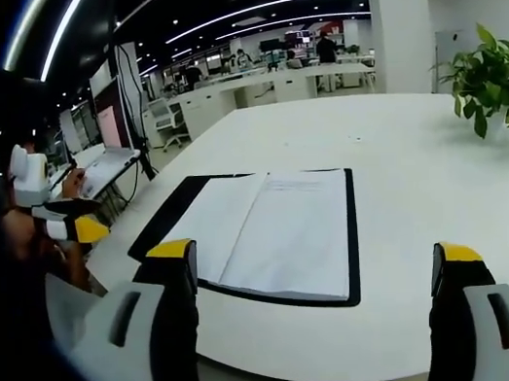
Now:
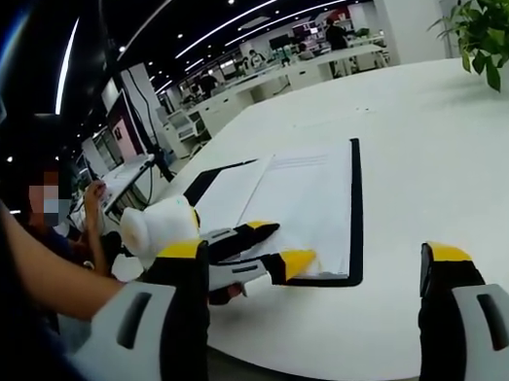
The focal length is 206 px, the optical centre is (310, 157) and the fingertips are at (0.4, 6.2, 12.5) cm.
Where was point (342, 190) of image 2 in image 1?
[337, 220]
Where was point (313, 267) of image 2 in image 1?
[312, 289]
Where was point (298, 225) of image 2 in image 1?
[297, 250]
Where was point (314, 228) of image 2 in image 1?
[313, 254]
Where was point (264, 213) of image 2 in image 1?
[261, 234]
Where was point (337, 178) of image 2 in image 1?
[332, 207]
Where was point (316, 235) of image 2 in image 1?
[316, 260]
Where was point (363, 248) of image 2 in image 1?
[360, 273]
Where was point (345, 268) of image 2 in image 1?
[344, 291]
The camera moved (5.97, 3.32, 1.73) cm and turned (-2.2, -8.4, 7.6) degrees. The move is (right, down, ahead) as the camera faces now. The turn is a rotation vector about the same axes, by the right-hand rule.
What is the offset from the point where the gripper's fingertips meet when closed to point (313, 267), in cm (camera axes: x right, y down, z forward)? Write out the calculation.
In image 1: (312, 289)
Lens distortion: too large to triangulate
Estimated depth ≈ 21.0 cm
Right of the camera ≈ 0.2 cm
Down from the camera ≈ 12.6 cm
From the fingertips = (right, down, depth) - fingertips = (0.2, 12.6, 21.0) - (0.4, 6.2, 12.5) = (-0.2, 6.4, 8.5) cm
Between the fingers? no
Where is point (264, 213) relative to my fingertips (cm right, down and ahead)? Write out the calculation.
In image 1: (261, 234)
Lens distortion: small
Corrected for the turn = (261, 234) rotated by (2.2, 8.4, -7.6) degrees = (302, 227)
Shift in x = 302 - 264 = 38 px
Pixels from centre = 302 - 310 = -8 px
Depth = (focal length × move right - pixels from centre × move ahead) / shift = (206 × 5.97 - (-8) × 1.73) / 38 = (1229.82 - (-13.84)) / 38 = 1243.66 / 38 = 32.7 cm
Right of the camera ≈ -7.7 cm
Down from the camera ≈ 9.3 cm
From the fingertips = (right, down, depth) - fingertips = (-7.7, 9.3, 32.7) - (0.4, 6.2, 12.5) = (-8.1, 3.1, 20.2) cm
Between the fingers? no
